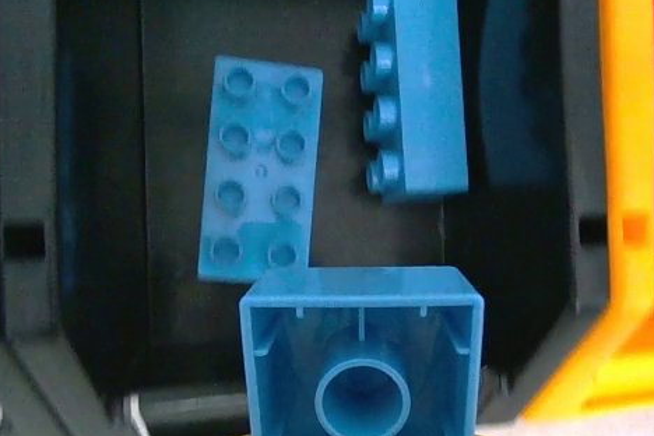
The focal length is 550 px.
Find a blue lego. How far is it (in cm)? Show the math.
Location: (364, 354)
Opposite edges: (252, 432), (473, 432)
Size in pixels = 473 - 252 = 221 px
Actual size ~ 2.9 cm
Distance from the camera = focal length * actual size / size in pixels = 550 * 2.9 / 221 = 7.2 cm
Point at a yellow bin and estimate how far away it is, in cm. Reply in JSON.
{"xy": [643, 354], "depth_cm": 15.8}
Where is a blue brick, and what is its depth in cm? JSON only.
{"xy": [411, 73], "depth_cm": 15.3}
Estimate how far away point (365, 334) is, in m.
0.08
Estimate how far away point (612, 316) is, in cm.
12.0
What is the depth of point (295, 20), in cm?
17.8
